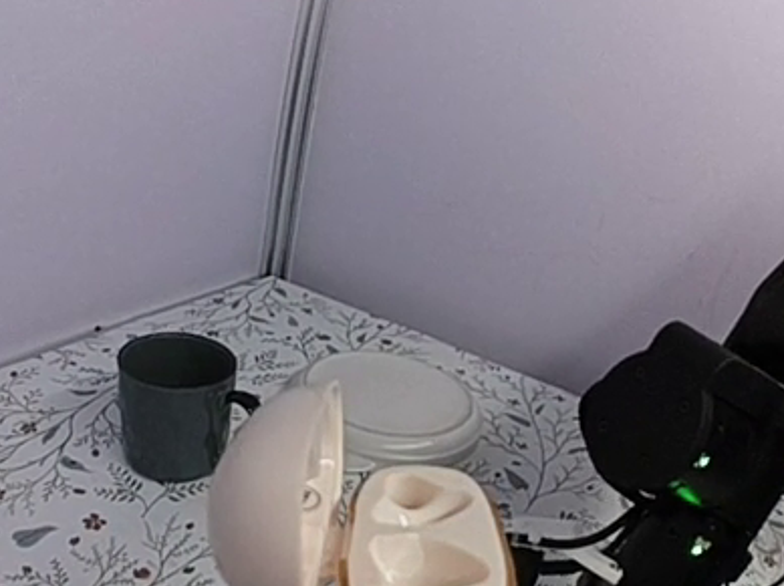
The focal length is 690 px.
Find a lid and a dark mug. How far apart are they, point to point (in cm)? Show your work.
Lid: pixel (277, 480), depth ≈ 8.1 cm
Dark mug: pixel (182, 399), depth ≈ 45.2 cm
Offset in the image plane ≈ 14.9 cm
Depth offset = 45.2 − 8.1 = 37.1 cm
Distance = √(offset in the image plane² + depth offset²) = √(14.9² + 37.1²) = 40.0 cm
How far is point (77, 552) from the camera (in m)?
0.399
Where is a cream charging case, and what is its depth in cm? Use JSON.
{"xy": [416, 562], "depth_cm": 8.4}
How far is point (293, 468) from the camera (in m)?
0.082
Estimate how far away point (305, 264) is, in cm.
96.2
